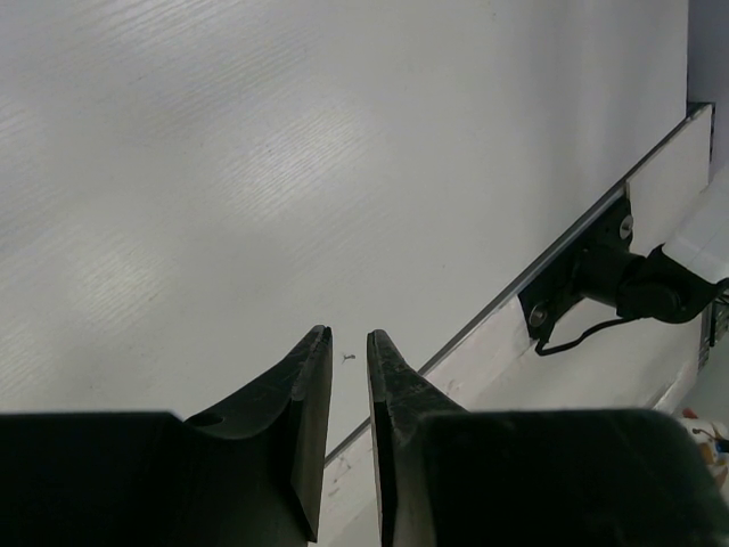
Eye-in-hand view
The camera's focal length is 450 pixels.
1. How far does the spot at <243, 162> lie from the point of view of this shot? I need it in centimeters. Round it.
27
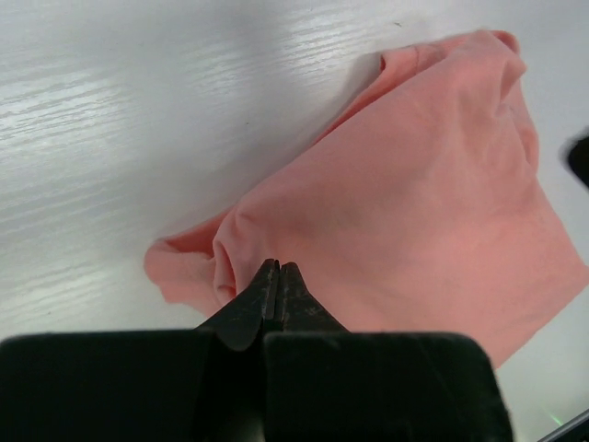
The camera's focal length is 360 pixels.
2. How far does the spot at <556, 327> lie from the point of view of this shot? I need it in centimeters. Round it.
33
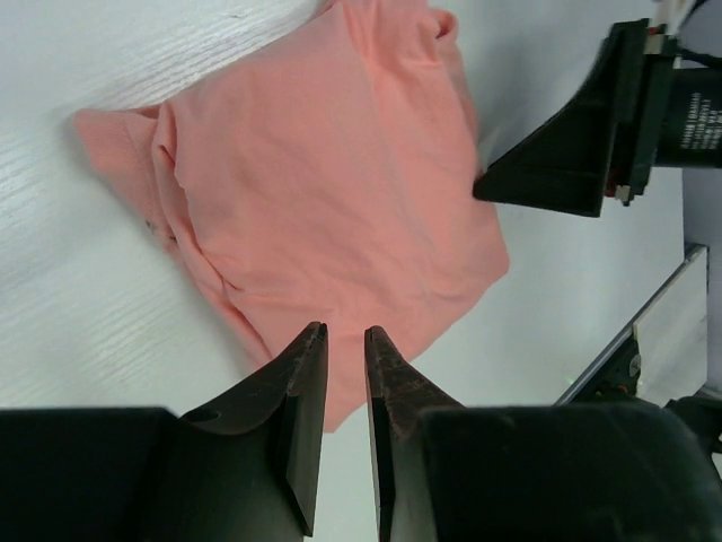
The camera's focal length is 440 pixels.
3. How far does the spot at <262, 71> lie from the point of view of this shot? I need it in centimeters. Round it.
20
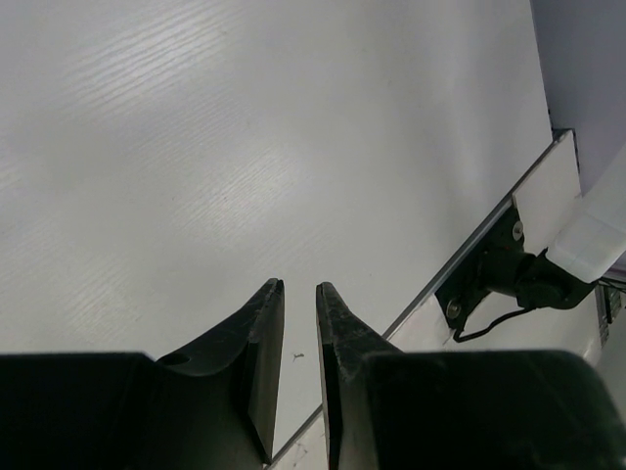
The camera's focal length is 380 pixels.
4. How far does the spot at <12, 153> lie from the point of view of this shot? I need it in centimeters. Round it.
23
